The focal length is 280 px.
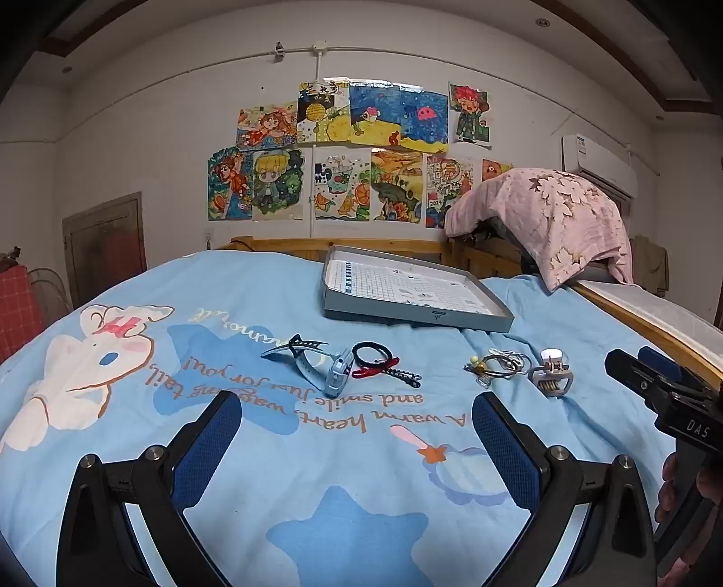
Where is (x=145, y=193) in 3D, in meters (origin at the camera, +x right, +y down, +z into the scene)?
(-1.166, -0.672, 1.095)

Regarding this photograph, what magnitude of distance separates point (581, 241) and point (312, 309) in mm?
687

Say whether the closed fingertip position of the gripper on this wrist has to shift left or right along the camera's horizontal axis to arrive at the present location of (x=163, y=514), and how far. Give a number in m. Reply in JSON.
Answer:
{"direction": "left", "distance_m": 0.045}

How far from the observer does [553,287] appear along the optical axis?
1.730 ft

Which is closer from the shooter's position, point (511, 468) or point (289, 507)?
point (511, 468)

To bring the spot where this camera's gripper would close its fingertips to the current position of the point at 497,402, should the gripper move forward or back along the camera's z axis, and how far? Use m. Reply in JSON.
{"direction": "back", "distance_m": 0.037}

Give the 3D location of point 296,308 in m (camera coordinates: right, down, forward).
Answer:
(-0.095, -0.010, 0.428)

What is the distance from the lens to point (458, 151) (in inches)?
45.43

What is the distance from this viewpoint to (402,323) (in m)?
0.448

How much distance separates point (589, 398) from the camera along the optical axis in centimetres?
24.1

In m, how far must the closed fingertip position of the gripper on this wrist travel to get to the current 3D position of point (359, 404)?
0.147

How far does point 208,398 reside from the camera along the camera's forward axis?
0.223 meters

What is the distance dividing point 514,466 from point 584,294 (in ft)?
2.279

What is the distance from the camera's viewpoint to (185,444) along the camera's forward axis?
0.219ft

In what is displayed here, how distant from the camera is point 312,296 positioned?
1.525ft

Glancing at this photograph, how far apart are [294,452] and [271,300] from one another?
0.275 meters

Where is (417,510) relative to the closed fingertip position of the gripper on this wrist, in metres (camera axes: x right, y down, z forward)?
(0.038, 0.086, 0.008)

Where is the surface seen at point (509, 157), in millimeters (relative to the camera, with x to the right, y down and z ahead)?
(820, -848, 1164)

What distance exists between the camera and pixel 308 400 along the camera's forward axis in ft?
0.897

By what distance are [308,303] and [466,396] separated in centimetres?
28.0

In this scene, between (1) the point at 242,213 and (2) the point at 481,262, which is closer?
(2) the point at 481,262

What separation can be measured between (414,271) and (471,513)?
56.6cm

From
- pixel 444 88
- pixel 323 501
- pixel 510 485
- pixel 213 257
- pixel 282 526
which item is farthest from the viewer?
pixel 444 88

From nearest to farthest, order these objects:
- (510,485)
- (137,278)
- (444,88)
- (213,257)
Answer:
(510,485) → (137,278) → (213,257) → (444,88)

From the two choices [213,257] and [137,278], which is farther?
[213,257]

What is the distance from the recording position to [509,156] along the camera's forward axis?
3.814 ft

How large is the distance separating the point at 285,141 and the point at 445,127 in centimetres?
78.5
